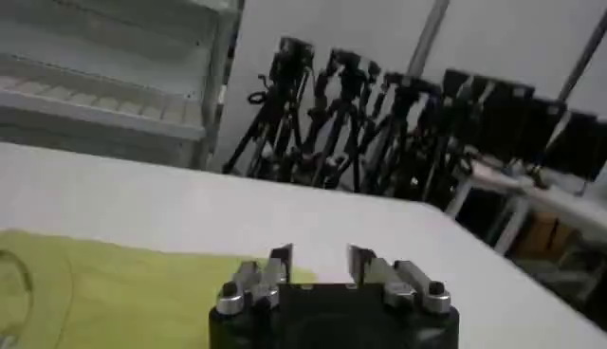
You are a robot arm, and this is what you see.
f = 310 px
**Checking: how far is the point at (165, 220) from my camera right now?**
360 mm

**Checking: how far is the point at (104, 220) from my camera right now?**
328 mm

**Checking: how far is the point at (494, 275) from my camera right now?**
483 mm

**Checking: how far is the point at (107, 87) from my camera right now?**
1029 mm

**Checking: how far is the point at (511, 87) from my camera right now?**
1435 mm

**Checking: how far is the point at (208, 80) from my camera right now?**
1169 mm

